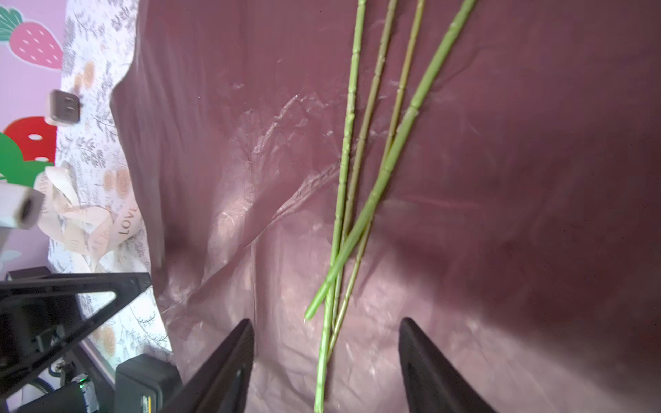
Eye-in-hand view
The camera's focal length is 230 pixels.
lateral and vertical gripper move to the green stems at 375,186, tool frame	Right 3.2 cm, up 3.1 cm.
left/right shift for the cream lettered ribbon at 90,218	Left 34.6 cm.
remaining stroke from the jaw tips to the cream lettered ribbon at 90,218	23.6 cm.
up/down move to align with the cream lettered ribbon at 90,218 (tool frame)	Down 8.7 cm.
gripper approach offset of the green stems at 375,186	7.0 cm.
